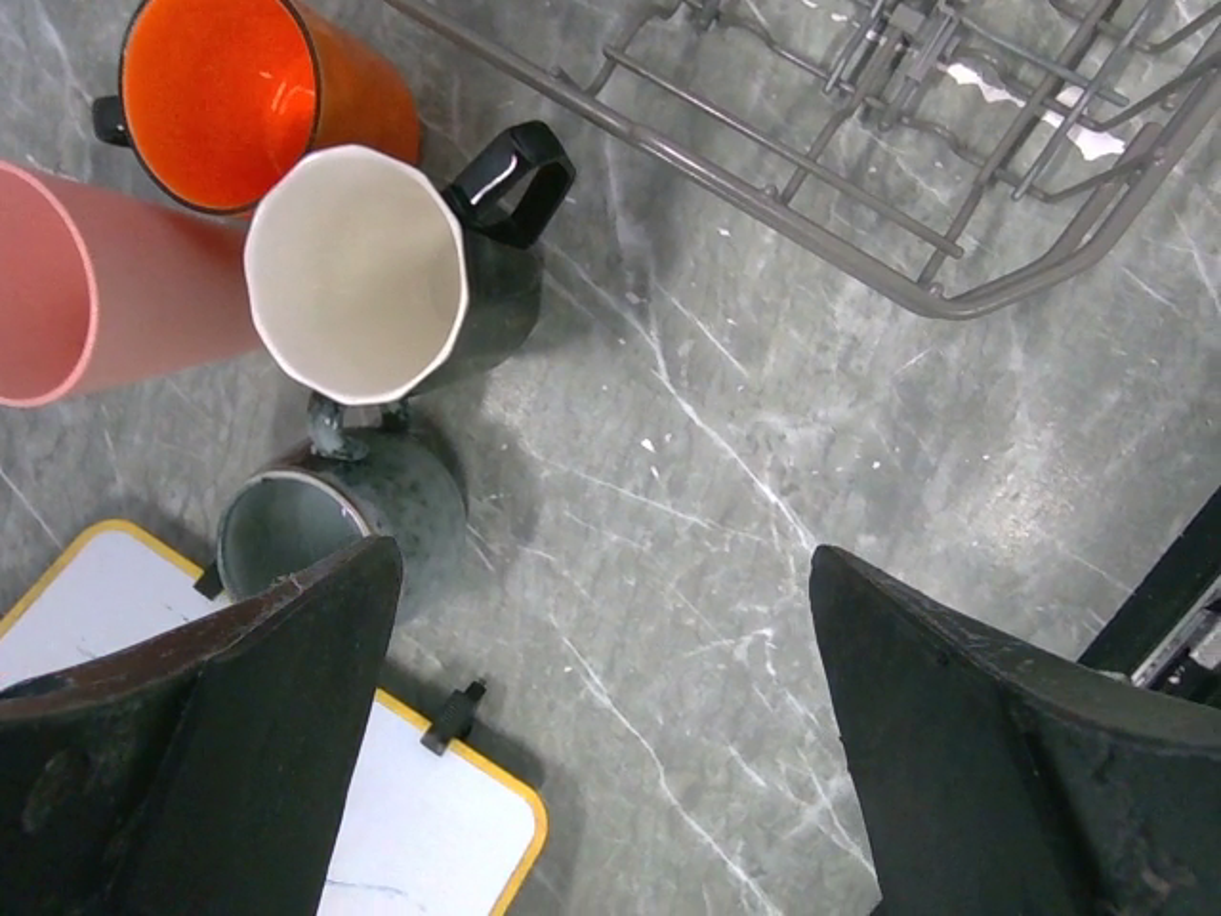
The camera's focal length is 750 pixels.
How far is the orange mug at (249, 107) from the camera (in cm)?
29.2
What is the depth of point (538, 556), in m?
0.377
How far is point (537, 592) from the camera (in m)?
0.381
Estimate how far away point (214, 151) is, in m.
0.319
